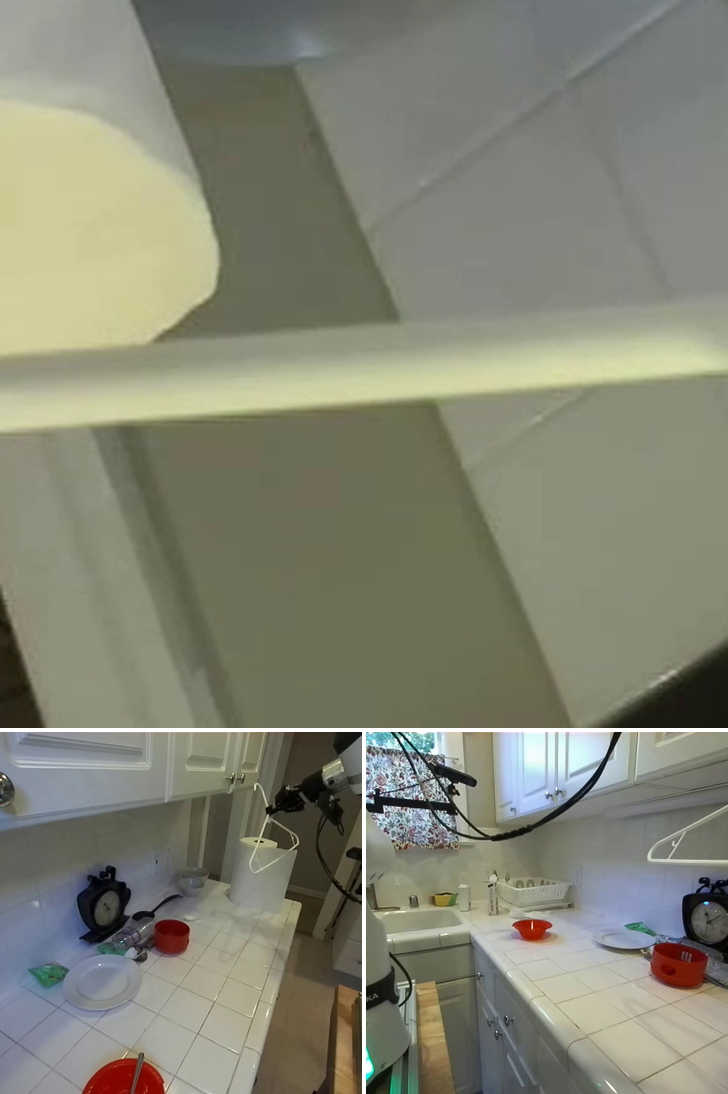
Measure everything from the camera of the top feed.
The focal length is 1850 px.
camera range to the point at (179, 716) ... 796 millimetres
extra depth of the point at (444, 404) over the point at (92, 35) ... 413 millimetres
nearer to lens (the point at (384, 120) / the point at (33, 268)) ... the point at (33, 268)
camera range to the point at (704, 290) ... 680 millimetres
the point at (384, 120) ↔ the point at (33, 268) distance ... 428 millimetres
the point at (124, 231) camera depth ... 359 millimetres
